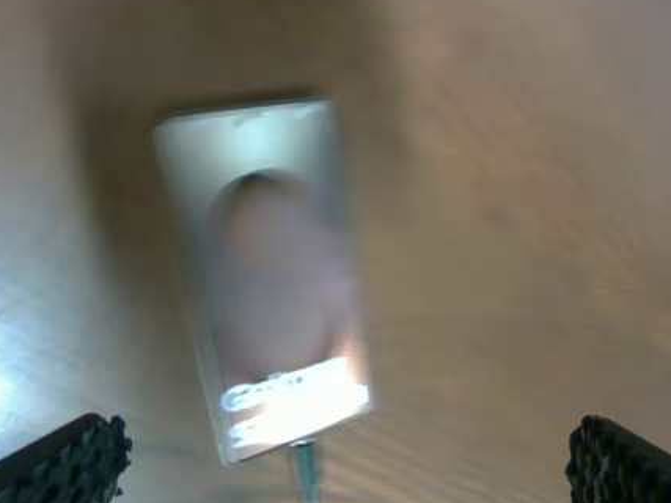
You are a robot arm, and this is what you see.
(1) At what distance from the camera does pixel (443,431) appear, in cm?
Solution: 31.1 centimetres
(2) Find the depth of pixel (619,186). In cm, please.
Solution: 36.6 centimetres
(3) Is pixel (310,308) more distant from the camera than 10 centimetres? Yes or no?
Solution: yes
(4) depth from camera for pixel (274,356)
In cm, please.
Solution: 25.1 centimetres
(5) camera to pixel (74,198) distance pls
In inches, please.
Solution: 8.3 inches
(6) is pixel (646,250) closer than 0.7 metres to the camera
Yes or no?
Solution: yes
